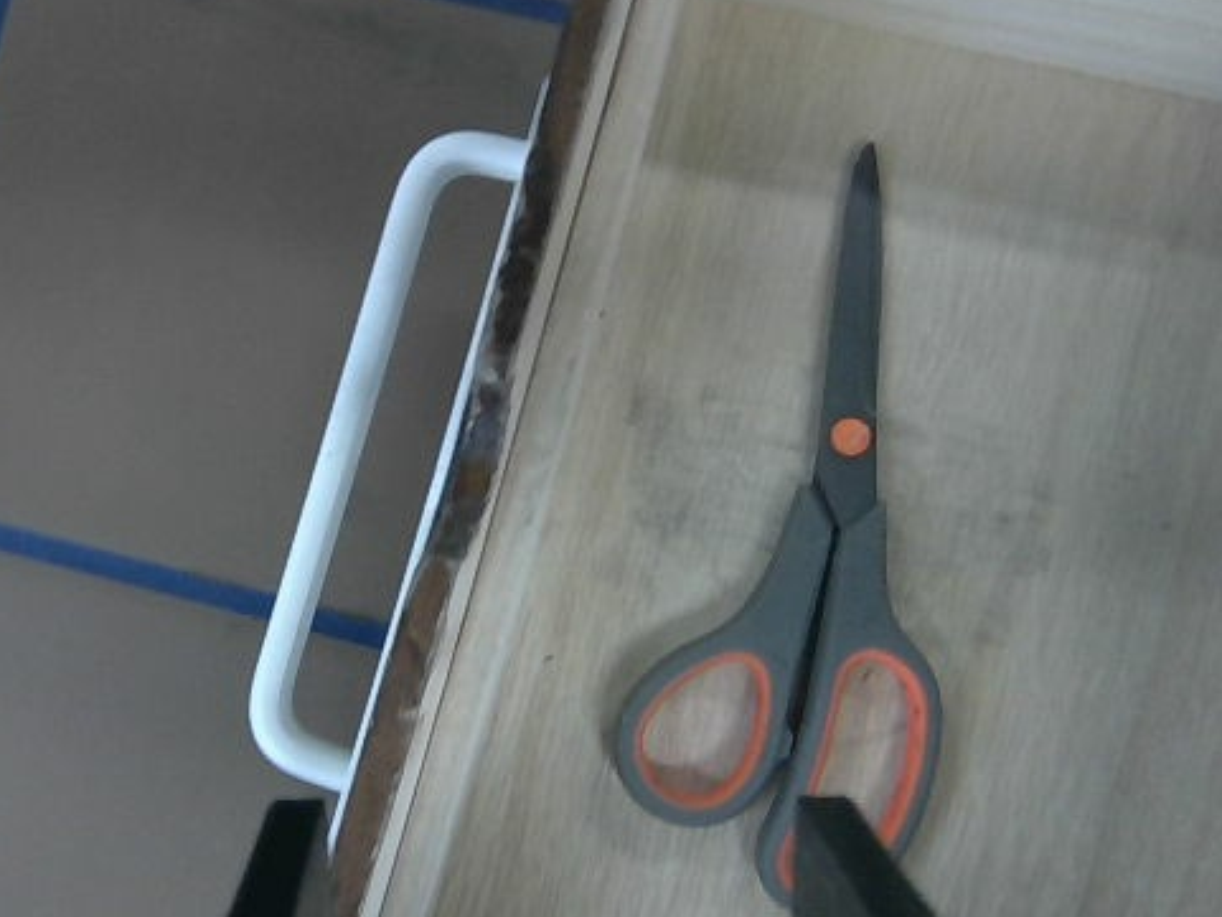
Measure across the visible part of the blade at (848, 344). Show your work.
Actual span ≈ 9.8 cm
Opposite edges: (844, 524), (854, 164)
Span in pixels = √((854 - 844)² + (524 - 164)²) = 360 px
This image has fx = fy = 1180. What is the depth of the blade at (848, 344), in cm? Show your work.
Distance from the camera = focal length × actual span / span in pixels = 1180 × 9.8 / 360 = 32.1 cm
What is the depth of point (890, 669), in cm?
30.1
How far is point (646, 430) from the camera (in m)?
0.320
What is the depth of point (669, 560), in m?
0.316
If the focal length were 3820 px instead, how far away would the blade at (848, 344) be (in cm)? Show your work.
Distance from the camera = focal length × actual span / span in pixels = 3820 × 9.8 / 360 = 104.0 cm
